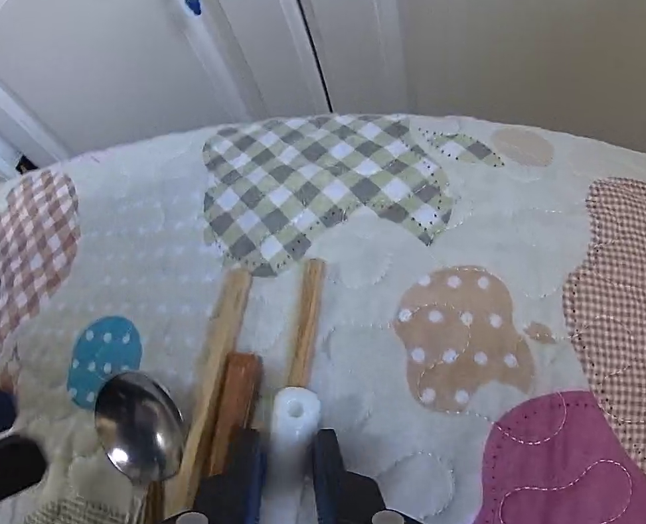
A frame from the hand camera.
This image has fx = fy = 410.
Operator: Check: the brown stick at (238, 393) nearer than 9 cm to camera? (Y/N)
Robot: N
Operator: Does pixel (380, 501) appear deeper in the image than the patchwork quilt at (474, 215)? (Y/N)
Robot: N
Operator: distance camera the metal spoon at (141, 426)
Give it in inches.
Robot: The range from the camera to the metal spoon at (141, 426) is 4.5 in.
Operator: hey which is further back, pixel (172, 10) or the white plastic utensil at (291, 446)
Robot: Between the white plastic utensil at (291, 446) and pixel (172, 10), the one that lies farther from the camera is pixel (172, 10).
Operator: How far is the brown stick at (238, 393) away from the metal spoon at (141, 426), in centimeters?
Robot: Measured in 3D, the distance from the brown stick at (238, 393) to the metal spoon at (141, 426) is 3.5 cm.
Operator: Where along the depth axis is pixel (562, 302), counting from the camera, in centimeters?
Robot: Pixel (562, 302) is at a depth of 12.6 cm.
